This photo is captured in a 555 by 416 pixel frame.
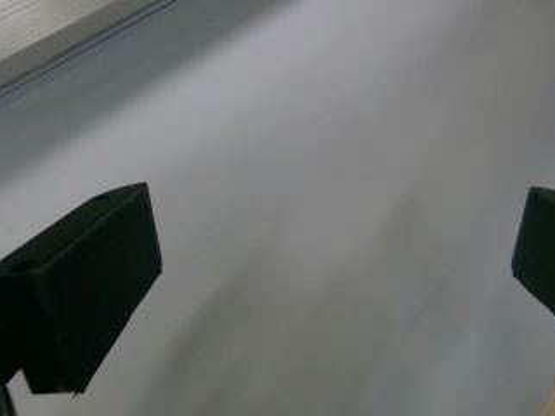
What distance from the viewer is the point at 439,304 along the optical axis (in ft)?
0.41

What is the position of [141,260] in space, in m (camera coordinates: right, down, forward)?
(-0.028, 0.011, 0.082)

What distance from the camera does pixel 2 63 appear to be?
0.17 meters

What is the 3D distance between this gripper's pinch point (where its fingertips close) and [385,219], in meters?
0.04

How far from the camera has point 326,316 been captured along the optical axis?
12.5 centimetres

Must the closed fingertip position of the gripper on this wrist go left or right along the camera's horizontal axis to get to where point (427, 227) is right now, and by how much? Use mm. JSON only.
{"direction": "right", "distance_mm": 38}

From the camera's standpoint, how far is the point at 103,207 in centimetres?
7.9

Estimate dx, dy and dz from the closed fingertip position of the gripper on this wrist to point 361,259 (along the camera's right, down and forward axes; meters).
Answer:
(0.011, 0.016, 0.024)

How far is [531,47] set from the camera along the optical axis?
187 millimetres

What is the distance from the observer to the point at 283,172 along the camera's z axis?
15.4 centimetres

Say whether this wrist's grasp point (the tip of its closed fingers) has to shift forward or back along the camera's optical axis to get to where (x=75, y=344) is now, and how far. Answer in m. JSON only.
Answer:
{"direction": "back", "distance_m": 0.043}

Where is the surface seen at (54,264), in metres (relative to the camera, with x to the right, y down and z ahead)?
(-0.036, 0.009, 0.063)

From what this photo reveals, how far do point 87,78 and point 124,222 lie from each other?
13.7 centimetres

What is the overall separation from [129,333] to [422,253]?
10.4 centimetres

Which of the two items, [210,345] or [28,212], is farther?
[28,212]

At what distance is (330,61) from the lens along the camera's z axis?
185 millimetres

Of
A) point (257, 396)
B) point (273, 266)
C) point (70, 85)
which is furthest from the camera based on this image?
point (70, 85)

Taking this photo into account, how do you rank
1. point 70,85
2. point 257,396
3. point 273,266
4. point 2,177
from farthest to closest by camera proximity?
point 70,85, point 2,177, point 273,266, point 257,396

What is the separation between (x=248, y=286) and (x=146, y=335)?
36 mm

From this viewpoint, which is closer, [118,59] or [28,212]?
[28,212]

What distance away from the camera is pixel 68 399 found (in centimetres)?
11.5

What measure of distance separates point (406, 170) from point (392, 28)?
0.09m

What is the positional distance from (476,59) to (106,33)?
0.613 ft

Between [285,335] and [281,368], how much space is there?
10 millimetres

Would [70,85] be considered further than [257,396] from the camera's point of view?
Yes

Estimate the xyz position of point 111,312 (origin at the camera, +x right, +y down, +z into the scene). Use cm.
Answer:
(-3.2, 2.1, 7.7)

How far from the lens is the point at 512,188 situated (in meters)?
0.15
